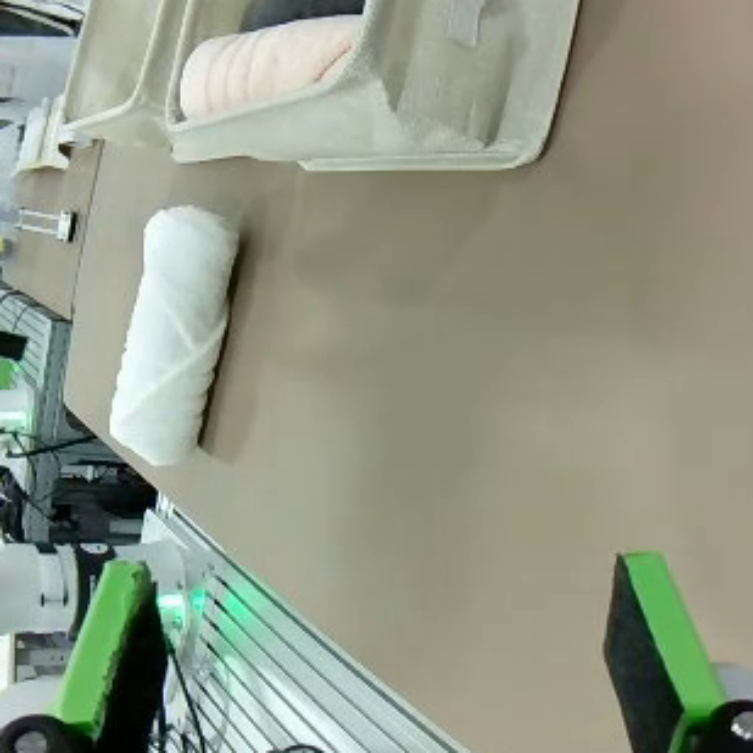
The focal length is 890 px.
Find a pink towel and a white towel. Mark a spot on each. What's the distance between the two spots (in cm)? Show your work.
Pink towel: at (235, 71), depth ≈ 52.4 cm
White towel: at (191, 247), depth ≈ 69.7 cm
Offset across the image ≈ 10.9 cm
Depth offset = 69.7 - 52.4 = 17.3 cm
Total distance = sqrt(offset across the image^2 + depth offset^2) = sqrt(10.9^2 + 17.3^2) = 20.4 cm
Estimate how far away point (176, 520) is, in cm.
115.7
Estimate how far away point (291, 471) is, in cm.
63.0
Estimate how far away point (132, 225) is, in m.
1.023
